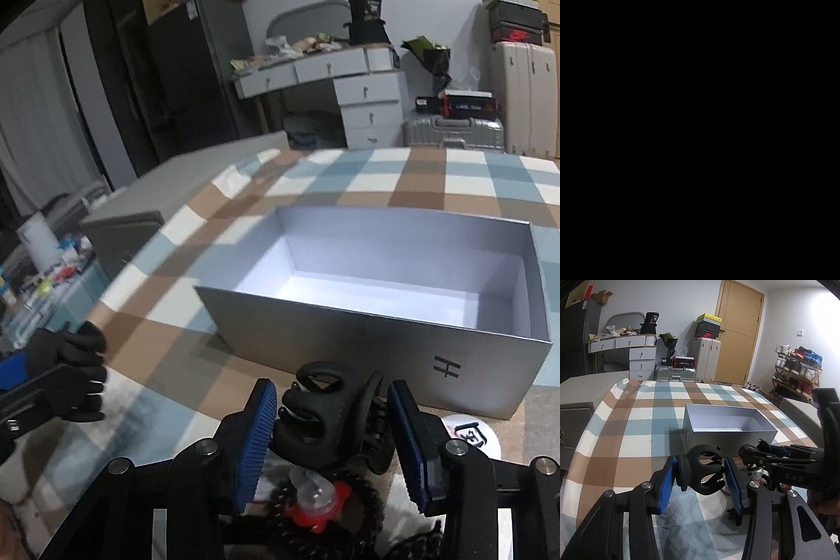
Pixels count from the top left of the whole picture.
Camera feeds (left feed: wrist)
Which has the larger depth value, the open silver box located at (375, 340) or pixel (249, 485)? the open silver box located at (375, 340)
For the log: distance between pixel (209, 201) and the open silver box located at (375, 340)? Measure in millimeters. 397 millimeters
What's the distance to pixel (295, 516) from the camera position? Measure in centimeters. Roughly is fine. 10 centimeters
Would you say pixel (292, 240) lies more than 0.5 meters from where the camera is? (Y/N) N
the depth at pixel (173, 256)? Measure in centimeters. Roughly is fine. 38 centimeters
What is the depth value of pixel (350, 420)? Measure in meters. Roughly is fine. 0.10 meters
